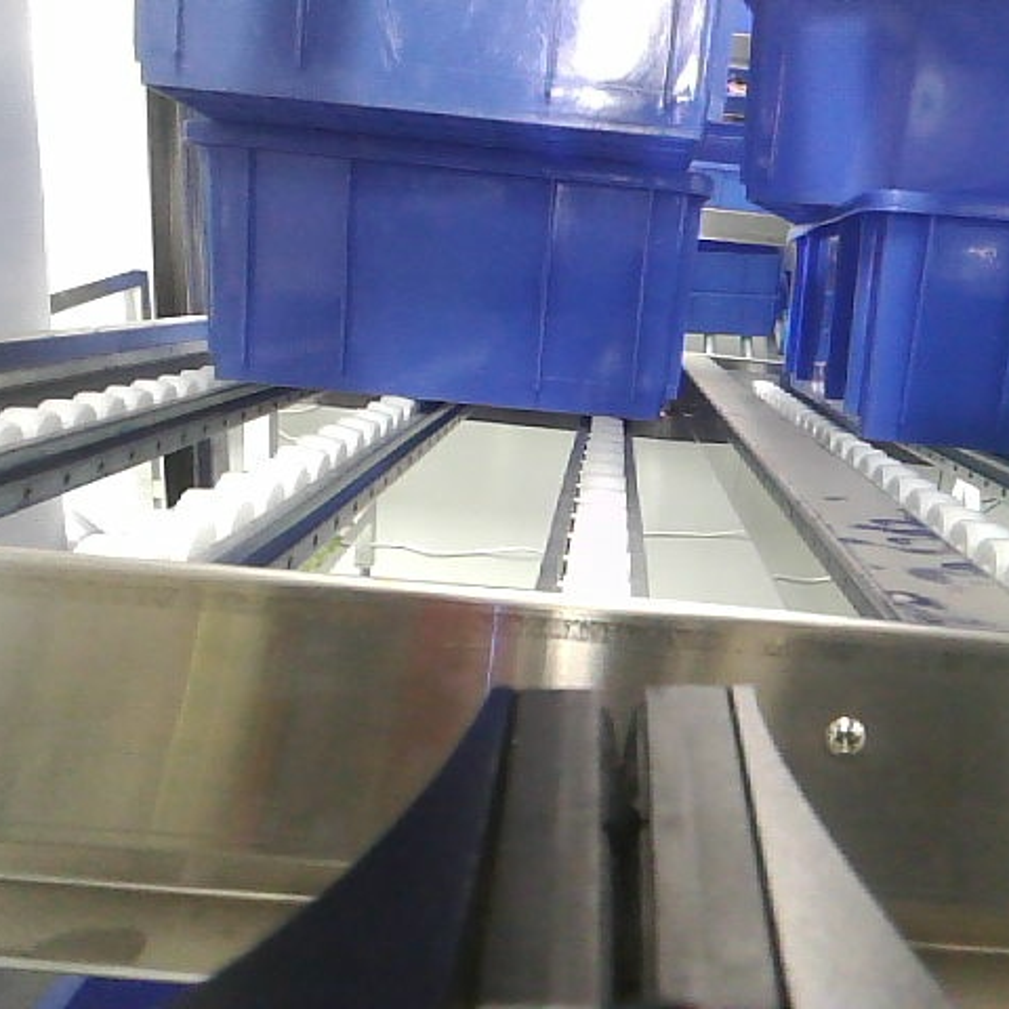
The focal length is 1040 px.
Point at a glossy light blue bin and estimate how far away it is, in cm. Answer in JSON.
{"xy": [564, 78], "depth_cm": 62.5}
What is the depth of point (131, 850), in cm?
23.1
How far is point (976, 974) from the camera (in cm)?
24.0
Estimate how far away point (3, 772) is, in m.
0.229
